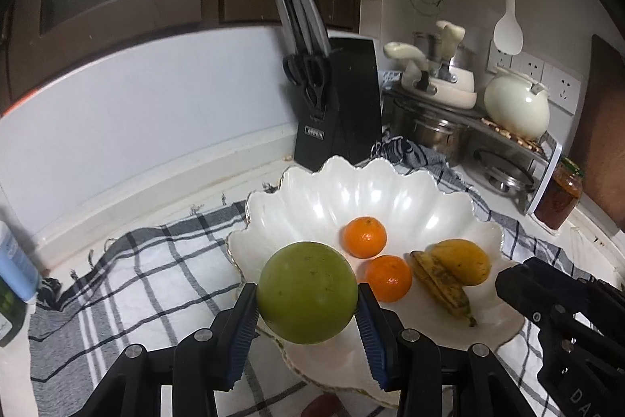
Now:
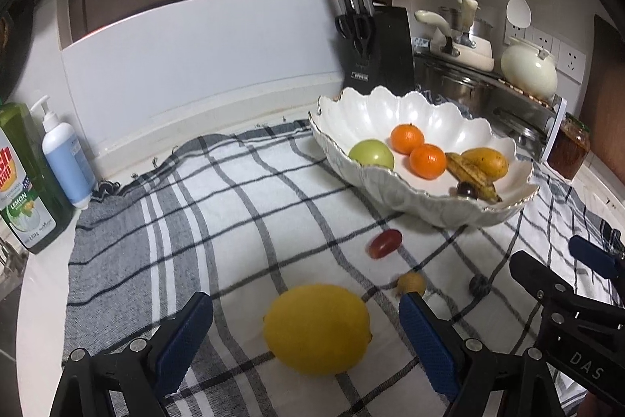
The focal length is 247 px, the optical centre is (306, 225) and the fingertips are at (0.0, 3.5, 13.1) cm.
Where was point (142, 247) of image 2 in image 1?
[86, 378]
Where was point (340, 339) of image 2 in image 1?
out of view
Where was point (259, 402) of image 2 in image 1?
out of view
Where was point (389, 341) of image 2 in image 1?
out of view
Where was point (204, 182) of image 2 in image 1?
[133, 301]
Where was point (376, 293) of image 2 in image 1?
out of view
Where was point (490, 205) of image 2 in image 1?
[461, 332]
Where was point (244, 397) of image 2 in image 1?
out of view
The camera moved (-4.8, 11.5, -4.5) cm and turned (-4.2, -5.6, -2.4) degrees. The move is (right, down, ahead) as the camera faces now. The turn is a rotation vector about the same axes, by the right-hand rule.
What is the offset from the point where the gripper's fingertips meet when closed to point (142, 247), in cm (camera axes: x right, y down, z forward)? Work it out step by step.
In image 1: (86, 378)
Lens distortion: too large to triangulate
Depth ≈ 21.3 cm
Right of the camera ≈ -16.9 cm
Down from the camera ≈ 2.2 cm
From the fingertips = (right, down, depth) - fingertips = (-16.9, 2.2, 21.3) - (0.0, 3.5, 13.1) = (-16.9, -1.3, 8.2) cm
Between the fingers? no
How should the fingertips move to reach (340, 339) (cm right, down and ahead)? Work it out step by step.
In image 1: out of view, so can't triangulate
Depth ≈ 11.5 cm
Right of the camera ≈ 1.8 cm
Down from the camera ≈ 5.8 cm
From the fingertips = (right, down, depth) - fingertips = (1.8, 5.8, 11.5) - (0.0, 3.5, 13.1) = (1.8, 2.3, -1.6) cm
Between the fingers? maybe
